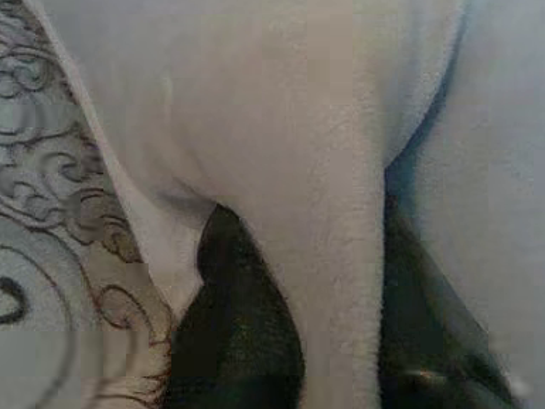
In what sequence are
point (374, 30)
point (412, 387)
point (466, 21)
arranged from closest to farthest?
point (412, 387), point (374, 30), point (466, 21)

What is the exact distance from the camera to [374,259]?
0.06 meters

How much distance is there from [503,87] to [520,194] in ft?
0.07

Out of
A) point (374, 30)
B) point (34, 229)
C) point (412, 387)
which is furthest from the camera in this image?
point (34, 229)

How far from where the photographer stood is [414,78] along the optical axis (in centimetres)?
9.3

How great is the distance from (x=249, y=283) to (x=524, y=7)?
0.294ft

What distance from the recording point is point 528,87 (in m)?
0.10

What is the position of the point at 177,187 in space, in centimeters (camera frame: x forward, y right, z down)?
(9.9, -1.6, -0.3)

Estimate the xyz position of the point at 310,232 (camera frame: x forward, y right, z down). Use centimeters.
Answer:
(6.6, 0.4, 0.3)

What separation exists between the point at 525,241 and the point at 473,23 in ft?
0.15

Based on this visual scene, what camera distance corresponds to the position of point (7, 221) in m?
0.15

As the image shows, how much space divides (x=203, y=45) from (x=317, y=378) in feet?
0.19

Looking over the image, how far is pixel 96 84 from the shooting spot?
0.14 m

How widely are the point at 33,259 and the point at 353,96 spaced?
10.9cm

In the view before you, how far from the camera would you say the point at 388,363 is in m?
0.06

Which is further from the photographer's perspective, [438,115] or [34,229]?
[34,229]

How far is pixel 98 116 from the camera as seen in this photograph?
5.33 inches

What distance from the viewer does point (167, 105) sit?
0.10m

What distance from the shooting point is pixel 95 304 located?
15.2 cm

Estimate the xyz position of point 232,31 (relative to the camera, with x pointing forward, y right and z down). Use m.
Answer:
(0.089, -0.006, -0.027)

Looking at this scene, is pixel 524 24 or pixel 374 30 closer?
pixel 374 30

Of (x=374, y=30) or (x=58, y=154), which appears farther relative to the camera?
(x=58, y=154)

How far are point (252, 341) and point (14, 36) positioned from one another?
0.17 meters
